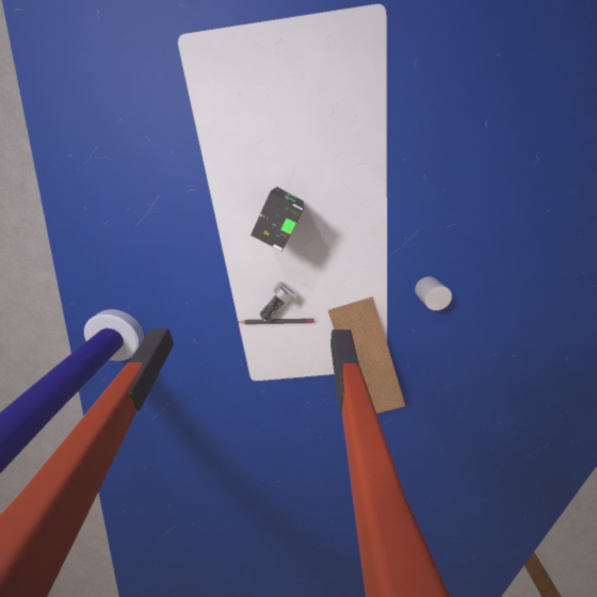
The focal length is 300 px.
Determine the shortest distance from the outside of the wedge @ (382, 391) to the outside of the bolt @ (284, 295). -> About 6.1 cm.
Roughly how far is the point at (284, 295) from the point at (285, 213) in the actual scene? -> About 14.2 cm.
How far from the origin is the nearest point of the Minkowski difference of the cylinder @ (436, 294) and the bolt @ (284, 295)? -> About 19.1 cm.
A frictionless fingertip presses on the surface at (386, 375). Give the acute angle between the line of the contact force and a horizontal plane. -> About 78 degrees.
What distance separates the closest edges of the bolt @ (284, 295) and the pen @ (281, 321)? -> About 1.0 cm.
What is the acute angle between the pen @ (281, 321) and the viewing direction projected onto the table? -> About 87 degrees.
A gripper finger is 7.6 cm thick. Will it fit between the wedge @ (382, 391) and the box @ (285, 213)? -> Yes.
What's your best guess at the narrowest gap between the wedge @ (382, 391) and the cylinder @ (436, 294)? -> About 6.7 cm.
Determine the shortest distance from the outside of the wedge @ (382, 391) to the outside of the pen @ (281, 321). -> About 2.6 cm.
